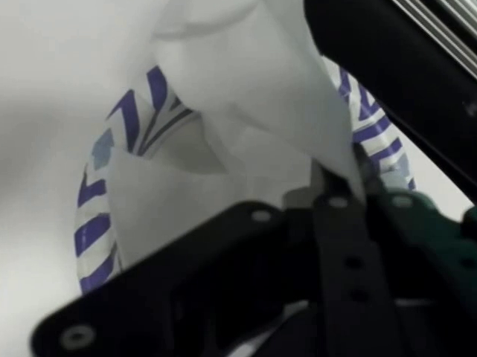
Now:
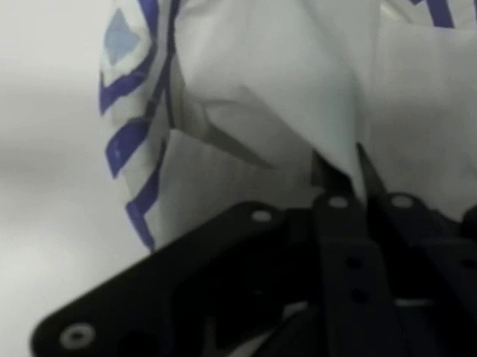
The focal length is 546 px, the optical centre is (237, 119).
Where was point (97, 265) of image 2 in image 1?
hidden
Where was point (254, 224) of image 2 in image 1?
on the gripper
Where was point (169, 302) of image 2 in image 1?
on the gripper
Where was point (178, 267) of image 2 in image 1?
on the gripper
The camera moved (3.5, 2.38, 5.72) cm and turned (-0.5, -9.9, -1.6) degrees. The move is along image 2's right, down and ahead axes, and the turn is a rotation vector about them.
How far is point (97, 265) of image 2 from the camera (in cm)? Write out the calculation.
Same point in image 1: hidden, so can't triangulate
Depth ≈ 16.8 cm
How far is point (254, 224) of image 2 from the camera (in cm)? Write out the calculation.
Same point in image 1: it moves with the camera, so can't triangulate
Depth ≈ 11.6 cm
